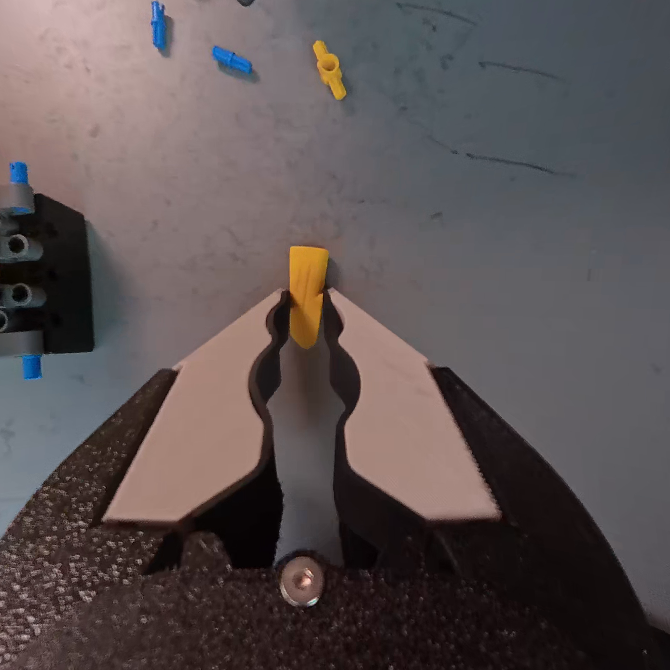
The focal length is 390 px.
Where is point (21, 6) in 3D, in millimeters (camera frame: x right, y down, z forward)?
(-132, -138, 155)

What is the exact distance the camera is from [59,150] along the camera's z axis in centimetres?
15.4

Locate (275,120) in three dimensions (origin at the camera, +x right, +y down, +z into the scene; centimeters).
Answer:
(-2.5, -8.8, 15.7)

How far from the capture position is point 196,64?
0.156 m

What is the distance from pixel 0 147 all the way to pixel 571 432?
0.259 metres

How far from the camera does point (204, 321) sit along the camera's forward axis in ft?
0.509

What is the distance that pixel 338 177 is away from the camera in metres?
0.157

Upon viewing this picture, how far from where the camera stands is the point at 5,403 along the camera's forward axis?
152 millimetres

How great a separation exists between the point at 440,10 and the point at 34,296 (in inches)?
7.40

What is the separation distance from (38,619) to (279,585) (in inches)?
1.27

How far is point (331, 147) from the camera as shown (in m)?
0.157

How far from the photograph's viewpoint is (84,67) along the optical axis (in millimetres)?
155

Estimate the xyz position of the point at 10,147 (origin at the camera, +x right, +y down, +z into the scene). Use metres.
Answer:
(-0.136, -0.078, 0.154)

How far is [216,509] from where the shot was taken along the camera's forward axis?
6.4 cm

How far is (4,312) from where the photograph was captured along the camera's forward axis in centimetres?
12.1

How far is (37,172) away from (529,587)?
0.208 m

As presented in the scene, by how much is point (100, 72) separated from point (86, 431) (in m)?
0.148
